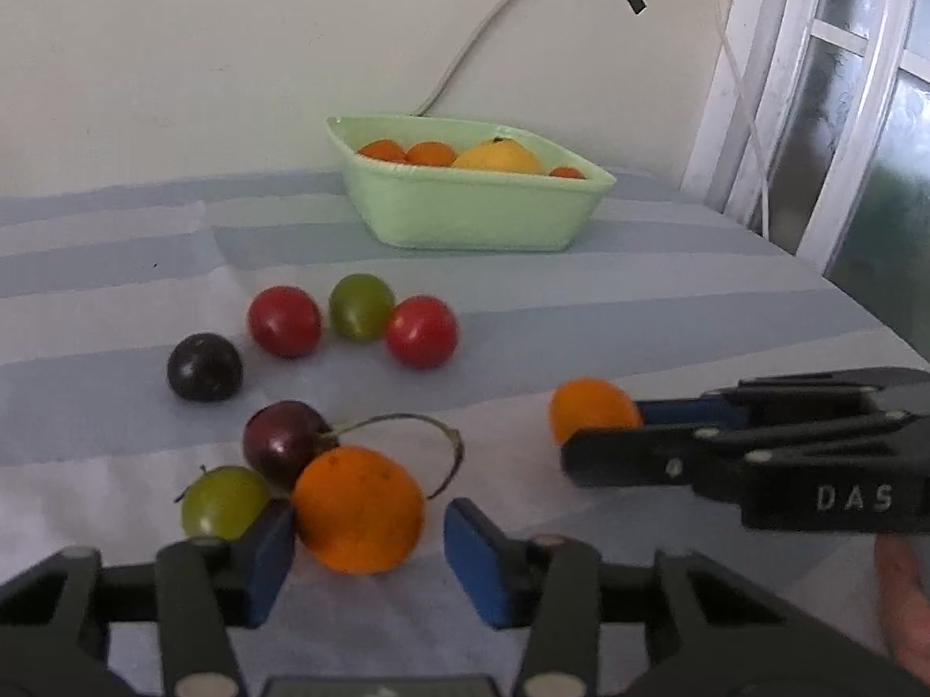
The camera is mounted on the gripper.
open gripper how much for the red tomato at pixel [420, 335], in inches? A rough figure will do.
About 1 inch
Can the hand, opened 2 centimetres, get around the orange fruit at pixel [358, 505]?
No
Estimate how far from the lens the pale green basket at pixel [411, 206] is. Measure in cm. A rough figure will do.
About 31 centimetres
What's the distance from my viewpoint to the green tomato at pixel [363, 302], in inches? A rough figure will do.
About 10 inches
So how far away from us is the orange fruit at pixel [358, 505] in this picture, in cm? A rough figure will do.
About 14 centimetres
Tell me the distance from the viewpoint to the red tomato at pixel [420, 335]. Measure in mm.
About 230 millimetres
